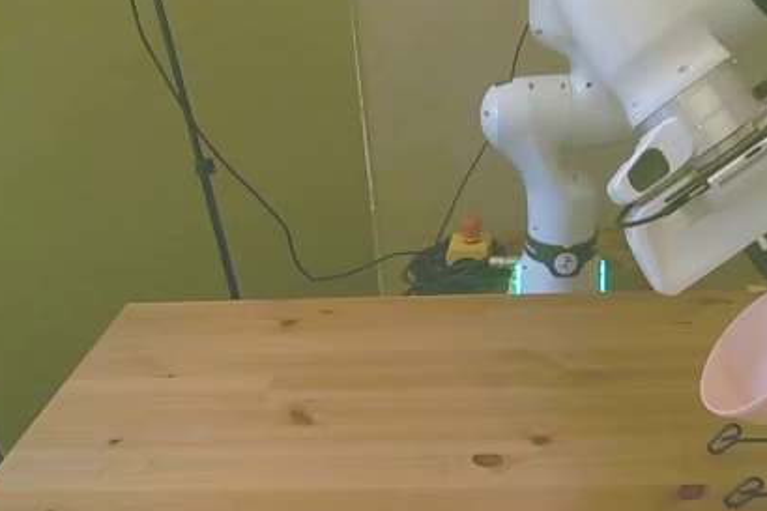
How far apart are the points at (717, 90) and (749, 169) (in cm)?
6.8
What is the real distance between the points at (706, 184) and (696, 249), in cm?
4.9
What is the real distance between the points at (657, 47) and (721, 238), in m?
0.149
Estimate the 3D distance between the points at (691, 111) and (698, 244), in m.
0.099
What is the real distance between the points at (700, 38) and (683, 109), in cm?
5.2
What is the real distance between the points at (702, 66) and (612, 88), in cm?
6.9
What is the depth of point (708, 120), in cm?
53.1
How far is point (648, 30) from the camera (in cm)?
52.5
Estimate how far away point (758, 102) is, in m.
0.541
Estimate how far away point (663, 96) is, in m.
0.537
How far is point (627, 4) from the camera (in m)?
0.524
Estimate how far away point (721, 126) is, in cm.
53.1
